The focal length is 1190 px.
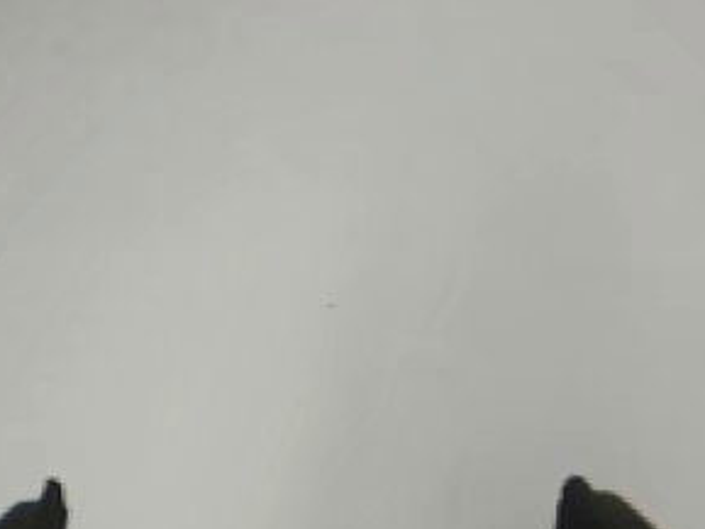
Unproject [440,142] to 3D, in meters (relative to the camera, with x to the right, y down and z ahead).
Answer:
(0.033, -0.046, 0.453)

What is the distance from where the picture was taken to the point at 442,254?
421 mm

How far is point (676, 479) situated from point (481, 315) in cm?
8.2

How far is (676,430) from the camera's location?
15.21 inches

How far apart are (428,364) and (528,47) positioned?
0.157m

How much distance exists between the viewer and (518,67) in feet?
1.570

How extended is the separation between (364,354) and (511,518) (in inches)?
2.83

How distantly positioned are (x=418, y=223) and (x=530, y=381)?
7.3 cm

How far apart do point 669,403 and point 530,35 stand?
17.1cm

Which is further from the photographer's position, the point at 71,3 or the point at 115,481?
the point at 71,3

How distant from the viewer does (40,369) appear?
0.382 metres

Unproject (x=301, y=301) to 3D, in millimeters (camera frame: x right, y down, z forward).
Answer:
(-17, 12, 405)

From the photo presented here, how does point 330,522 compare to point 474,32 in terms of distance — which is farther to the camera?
point 474,32

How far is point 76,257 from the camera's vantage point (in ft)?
1.343

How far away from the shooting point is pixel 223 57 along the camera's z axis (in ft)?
1.544

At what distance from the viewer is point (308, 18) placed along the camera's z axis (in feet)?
1.598

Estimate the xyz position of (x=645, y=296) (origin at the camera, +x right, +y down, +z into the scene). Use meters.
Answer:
(0.101, 0.011, 0.417)

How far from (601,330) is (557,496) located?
0.065 meters

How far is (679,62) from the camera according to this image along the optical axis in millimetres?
486

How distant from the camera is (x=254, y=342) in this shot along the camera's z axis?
394mm

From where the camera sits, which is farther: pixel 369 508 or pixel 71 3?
pixel 71 3
